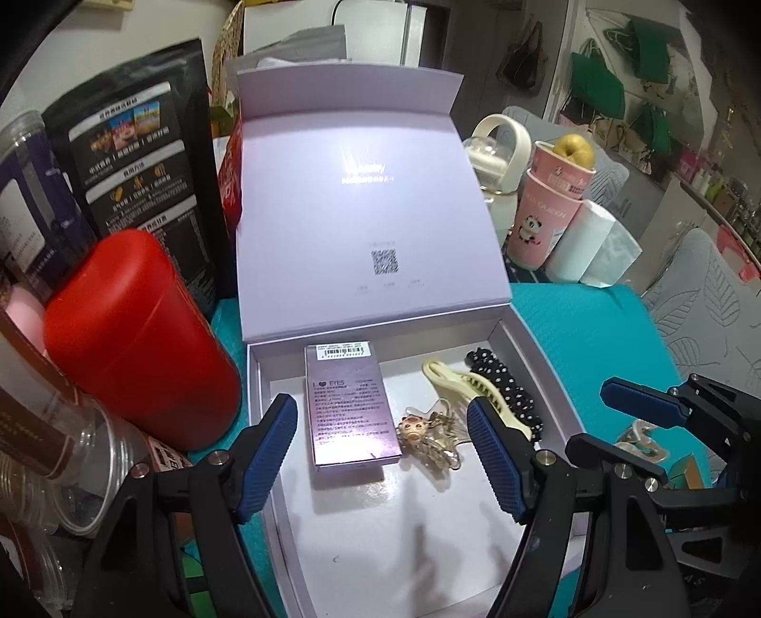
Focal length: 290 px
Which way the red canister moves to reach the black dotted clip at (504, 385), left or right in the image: right.
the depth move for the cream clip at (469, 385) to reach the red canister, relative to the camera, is closer
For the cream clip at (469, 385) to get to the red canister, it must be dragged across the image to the left.
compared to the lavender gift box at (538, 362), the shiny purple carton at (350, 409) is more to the left in this shot.
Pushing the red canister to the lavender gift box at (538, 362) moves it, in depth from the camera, farther
